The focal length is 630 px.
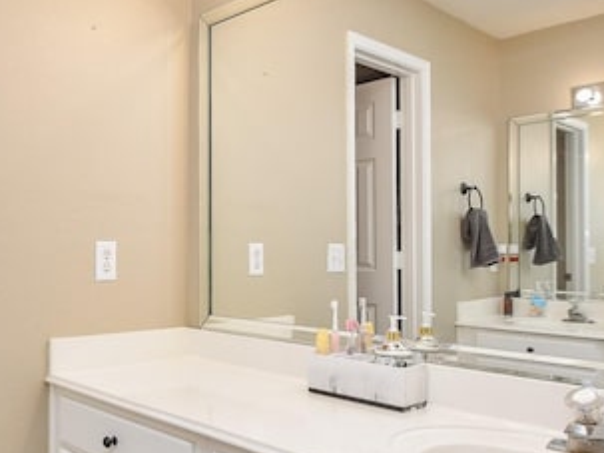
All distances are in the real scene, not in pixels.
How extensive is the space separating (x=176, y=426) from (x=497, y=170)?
94 cm

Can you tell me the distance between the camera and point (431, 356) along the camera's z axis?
163 centimetres

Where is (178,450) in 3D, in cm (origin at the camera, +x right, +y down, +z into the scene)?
(-27, 49, 133)

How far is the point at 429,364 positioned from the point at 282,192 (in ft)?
2.39

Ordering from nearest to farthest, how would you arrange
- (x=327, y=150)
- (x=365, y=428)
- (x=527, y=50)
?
(x=365, y=428), (x=527, y=50), (x=327, y=150)

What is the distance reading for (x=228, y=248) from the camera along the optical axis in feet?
6.95

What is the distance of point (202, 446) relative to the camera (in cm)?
129

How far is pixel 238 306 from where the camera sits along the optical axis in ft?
6.78

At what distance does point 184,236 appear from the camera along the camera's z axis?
7.01 feet

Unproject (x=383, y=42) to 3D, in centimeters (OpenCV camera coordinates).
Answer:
(21, -49, 183)

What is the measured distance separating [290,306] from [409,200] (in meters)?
0.48

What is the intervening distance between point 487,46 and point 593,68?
0.79 ft

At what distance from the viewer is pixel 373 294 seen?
70.5 inches

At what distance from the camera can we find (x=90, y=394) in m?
1.55

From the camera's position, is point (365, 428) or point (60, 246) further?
point (60, 246)

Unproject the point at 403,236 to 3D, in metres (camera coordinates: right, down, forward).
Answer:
(0.26, 0.03, 1.77)

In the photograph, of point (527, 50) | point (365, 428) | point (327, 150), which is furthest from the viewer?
point (327, 150)

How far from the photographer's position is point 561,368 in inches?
57.1

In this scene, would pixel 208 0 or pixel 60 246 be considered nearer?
pixel 60 246

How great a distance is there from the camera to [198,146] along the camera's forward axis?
2.15 metres

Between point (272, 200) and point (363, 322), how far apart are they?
0.52m

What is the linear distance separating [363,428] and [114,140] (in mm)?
1152

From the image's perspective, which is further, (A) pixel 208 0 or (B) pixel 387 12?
(A) pixel 208 0
